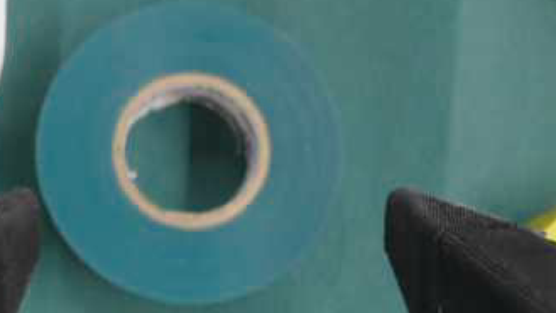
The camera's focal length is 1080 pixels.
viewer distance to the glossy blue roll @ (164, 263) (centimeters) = 25.0
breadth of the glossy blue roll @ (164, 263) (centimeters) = 7.1
